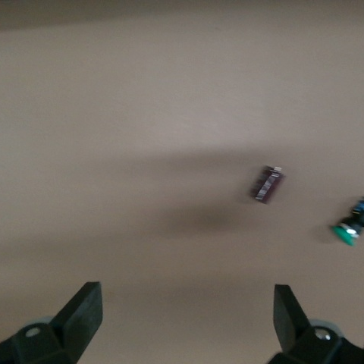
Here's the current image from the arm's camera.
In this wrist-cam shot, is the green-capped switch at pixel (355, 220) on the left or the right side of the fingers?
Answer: right
